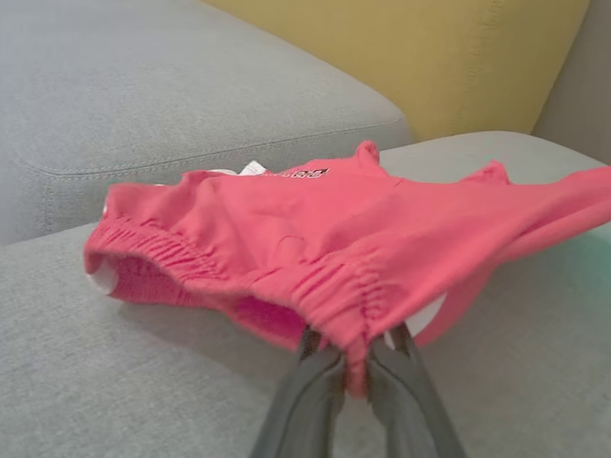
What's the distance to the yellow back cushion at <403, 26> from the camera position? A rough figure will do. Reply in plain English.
Around 697 millimeters.
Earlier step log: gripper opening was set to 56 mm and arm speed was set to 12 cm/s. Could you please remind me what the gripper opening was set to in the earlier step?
The gripper opening was set to 56 mm.
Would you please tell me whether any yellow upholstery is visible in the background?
Yes, there is yellow upholstery in the background.
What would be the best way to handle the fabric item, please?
Grip gently and avoid stretching it.
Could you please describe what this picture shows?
A gripper is pinching the gathered edge of a pinkish-red piece of fabric on a grey upholstered seat, with a yellow cushioned surface behind it.
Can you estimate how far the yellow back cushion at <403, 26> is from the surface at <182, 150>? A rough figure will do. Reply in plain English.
Somewhere around 457 millimeters.
